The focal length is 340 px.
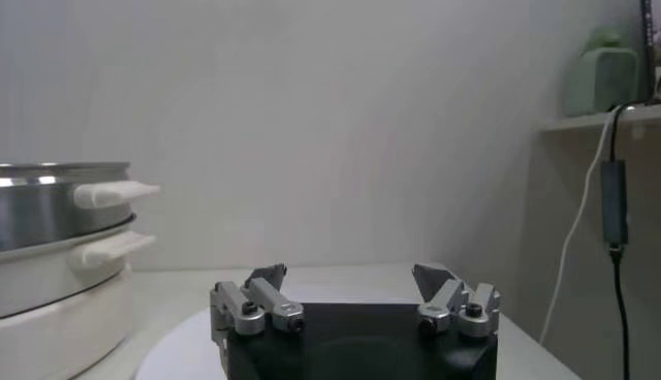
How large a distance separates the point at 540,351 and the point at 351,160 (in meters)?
0.433

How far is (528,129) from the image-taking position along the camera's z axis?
0.697 meters

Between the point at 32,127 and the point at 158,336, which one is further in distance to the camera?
the point at 32,127

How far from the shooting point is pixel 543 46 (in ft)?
2.224

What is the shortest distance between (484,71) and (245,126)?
0.489 m

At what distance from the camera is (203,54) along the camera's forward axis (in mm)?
634

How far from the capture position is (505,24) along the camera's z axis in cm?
66.6

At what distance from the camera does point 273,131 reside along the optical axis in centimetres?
65.9

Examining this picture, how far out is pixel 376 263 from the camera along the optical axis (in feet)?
2.283

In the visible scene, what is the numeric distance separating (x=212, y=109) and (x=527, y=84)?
63.2cm

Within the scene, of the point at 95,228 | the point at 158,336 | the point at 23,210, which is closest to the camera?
the point at 23,210

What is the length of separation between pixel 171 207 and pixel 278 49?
0.369 m

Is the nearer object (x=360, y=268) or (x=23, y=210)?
(x=23, y=210)

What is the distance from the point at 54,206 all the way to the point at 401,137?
21.76 inches

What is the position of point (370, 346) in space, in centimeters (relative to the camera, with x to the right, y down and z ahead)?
(1.4, 6.1, 13.3)

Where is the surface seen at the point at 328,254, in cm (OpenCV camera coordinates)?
(-1.1, 12.9, 69.4)

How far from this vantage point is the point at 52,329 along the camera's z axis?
31.7cm

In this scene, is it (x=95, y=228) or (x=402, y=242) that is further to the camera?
(x=402, y=242)

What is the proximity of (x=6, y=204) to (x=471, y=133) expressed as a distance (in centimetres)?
70.1

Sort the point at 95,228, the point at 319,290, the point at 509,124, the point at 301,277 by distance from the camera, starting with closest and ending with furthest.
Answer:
the point at 95,228
the point at 319,290
the point at 301,277
the point at 509,124

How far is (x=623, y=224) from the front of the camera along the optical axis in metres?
0.478

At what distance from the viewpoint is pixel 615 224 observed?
1.575 feet

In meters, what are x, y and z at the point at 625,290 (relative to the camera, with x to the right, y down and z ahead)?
(0.636, 0.217, 0.733)
